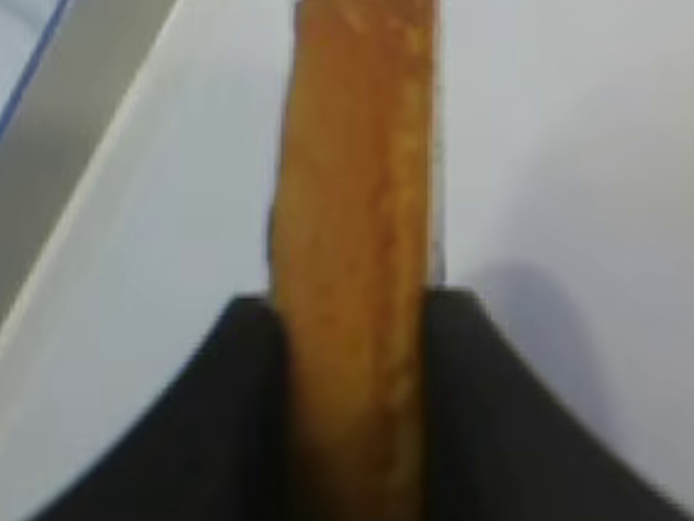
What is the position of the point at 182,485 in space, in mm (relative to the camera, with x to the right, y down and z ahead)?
(-11, 15, 82)

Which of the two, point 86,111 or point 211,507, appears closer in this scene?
point 211,507

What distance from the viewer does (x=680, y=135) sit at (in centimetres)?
23.0

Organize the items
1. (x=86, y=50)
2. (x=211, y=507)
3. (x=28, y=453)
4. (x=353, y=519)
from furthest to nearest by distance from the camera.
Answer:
(x=28, y=453)
(x=86, y=50)
(x=353, y=519)
(x=211, y=507)

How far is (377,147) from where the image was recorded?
11.3 centimetres

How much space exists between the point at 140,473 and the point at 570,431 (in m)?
0.032

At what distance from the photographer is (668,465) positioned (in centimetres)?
23.4

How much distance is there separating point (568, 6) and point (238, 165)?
0.264 feet

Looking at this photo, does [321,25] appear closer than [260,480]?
No

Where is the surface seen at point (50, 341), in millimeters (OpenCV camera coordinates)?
(-71, 19, 288)

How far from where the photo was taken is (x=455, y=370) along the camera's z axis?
0.100 meters

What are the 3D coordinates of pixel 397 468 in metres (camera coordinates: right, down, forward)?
(0.004, 0.018, 0.107)

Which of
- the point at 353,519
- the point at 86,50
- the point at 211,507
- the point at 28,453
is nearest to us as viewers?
the point at 211,507

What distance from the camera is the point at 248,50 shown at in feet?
0.867

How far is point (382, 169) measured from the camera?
112mm

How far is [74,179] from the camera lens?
0.281m

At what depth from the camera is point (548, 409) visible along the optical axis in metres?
0.094

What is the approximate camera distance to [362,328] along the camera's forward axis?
10.8cm

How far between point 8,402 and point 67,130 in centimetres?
7.0

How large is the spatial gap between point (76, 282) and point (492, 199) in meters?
0.103

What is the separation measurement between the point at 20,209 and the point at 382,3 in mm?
174

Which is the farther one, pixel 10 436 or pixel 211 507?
pixel 10 436
